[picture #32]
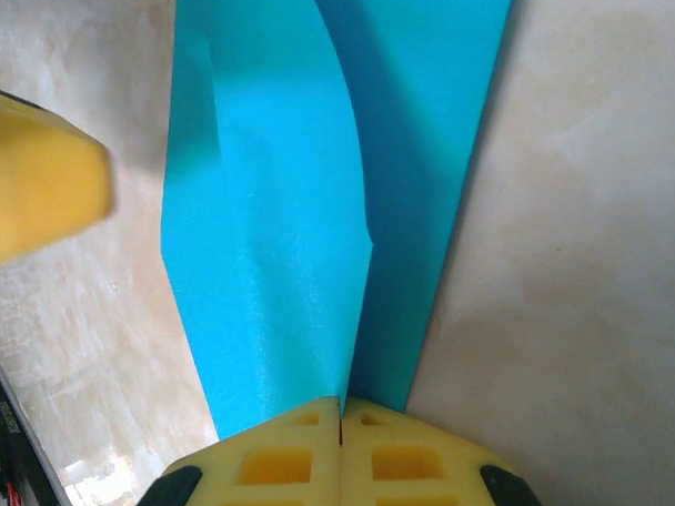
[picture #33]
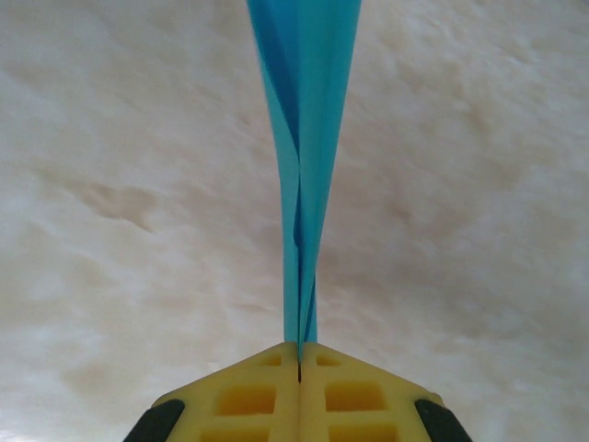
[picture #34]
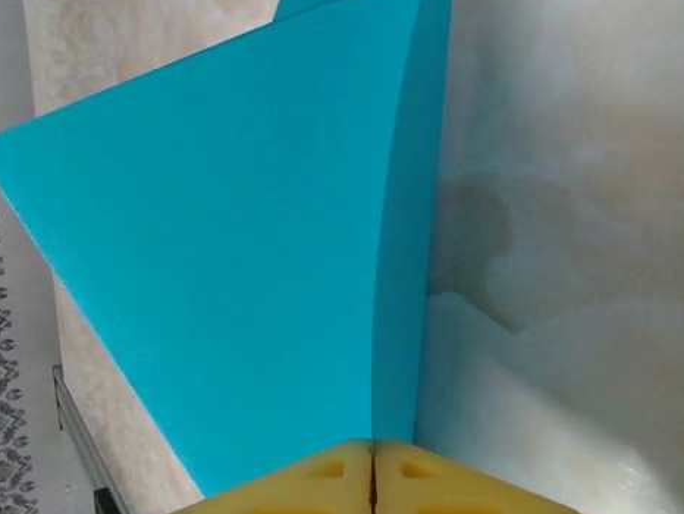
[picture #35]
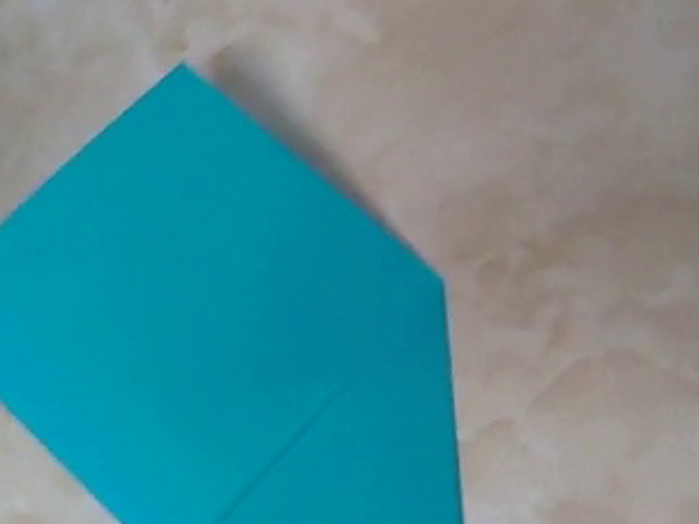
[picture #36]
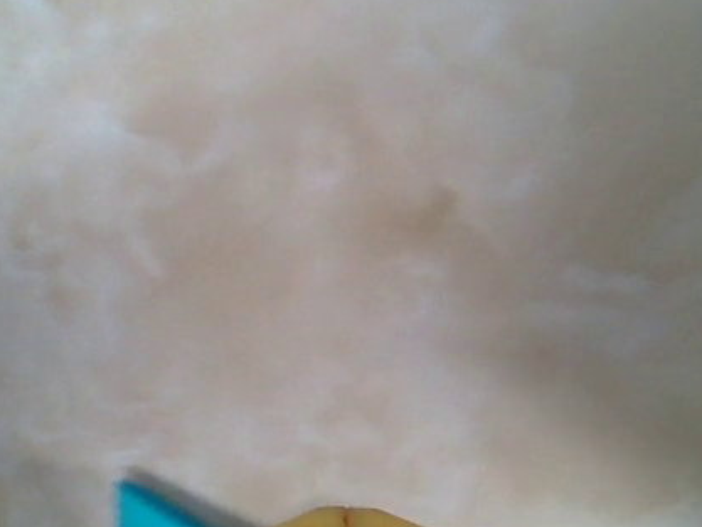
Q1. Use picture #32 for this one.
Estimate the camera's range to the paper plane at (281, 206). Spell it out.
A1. ninety-two millimetres

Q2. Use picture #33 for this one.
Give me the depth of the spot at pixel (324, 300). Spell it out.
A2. two hundred seventy-seven millimetres

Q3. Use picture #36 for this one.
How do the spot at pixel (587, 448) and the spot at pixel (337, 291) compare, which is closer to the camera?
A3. the spot at pixel (587, 448)

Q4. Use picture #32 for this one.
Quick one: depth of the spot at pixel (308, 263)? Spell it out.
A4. ninety millimetres

